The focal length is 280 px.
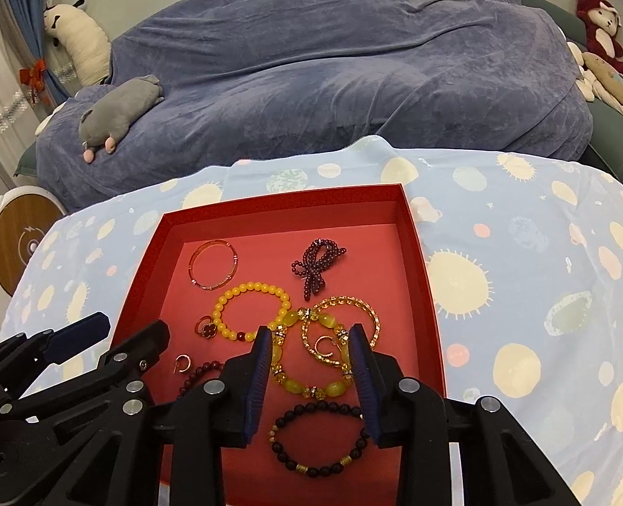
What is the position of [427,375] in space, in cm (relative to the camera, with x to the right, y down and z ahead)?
(7.5, 7.8, 15.4)

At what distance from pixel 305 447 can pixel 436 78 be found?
35.13 inches

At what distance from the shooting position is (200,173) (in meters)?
0.387

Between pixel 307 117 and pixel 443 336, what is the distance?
677 mm

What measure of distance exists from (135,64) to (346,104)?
3.955 feet

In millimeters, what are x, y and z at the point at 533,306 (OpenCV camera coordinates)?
(197, 44, 183)

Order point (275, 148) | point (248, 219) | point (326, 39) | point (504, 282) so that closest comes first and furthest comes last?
point (504, 282), point (248, 219), point (275, 148), point (326, 39)

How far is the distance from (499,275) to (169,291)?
1.054ft

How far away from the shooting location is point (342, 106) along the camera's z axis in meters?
0.673

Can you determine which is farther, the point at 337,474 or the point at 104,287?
the point at 104,287

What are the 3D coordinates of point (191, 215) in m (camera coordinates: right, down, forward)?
(-0.123, -0.040, 0.264)

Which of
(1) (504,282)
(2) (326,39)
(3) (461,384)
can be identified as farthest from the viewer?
(2) (326,39)

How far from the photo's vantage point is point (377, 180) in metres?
0.310

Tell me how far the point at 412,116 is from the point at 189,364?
76.3 cm

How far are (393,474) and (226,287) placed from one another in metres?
0.211

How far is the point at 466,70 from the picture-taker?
2.104 feet

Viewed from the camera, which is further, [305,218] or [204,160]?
[204,160]

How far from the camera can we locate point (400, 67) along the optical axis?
725 millimetres

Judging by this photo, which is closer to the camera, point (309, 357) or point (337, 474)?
point (337, 474)

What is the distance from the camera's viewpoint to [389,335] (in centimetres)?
19.7

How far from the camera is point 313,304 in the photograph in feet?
0.737

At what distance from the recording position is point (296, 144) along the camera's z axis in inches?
29.26

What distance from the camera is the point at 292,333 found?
212 millimetres
